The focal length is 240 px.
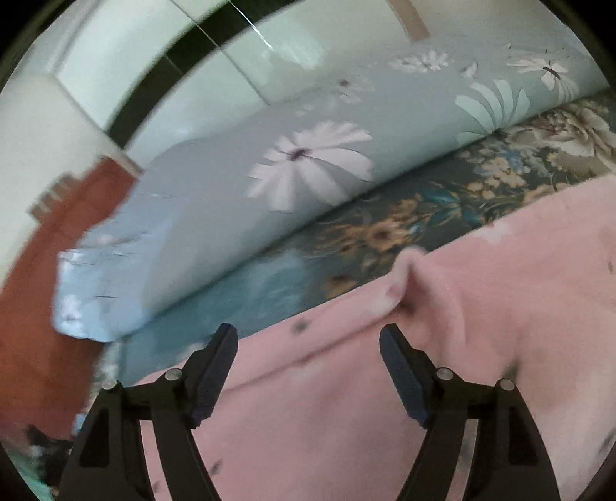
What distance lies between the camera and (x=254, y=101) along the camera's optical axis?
1.175 metres

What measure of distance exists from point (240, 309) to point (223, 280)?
0.279 ft

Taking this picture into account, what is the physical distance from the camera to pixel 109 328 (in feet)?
1.804

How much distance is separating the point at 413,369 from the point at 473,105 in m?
0.309

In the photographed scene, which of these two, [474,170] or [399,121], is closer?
[474,170]

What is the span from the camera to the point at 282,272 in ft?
0.965

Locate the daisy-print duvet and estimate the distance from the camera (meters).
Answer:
(308,169), 0.285 meters

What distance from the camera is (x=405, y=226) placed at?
0.223 m

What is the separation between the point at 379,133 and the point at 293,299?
224mm

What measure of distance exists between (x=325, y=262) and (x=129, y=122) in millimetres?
1854

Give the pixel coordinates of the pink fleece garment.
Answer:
[423,347]

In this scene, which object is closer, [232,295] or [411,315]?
[411,315]

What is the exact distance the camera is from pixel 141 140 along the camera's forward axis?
123.4 cm

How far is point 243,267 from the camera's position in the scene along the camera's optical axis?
35.0 centimetres

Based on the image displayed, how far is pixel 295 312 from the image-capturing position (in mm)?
246

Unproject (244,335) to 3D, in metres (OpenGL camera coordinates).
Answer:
(-0.075, -0.085, -0.271)

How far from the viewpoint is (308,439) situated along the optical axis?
0.487 ft

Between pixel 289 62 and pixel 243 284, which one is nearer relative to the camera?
pixel 243 284

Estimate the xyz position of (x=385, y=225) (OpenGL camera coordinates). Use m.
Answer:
(0.086, 0.043, -0.240)
